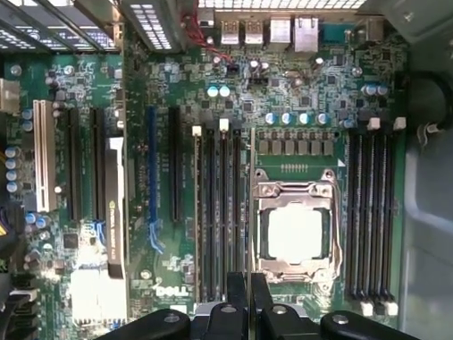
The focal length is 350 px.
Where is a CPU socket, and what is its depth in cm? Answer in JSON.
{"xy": [297, 249], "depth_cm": 28.2}
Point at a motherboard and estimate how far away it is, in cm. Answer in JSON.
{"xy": [164, 173], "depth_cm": 28.4}
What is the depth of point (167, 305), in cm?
29.2
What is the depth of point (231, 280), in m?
0.14
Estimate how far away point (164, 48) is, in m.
0.26
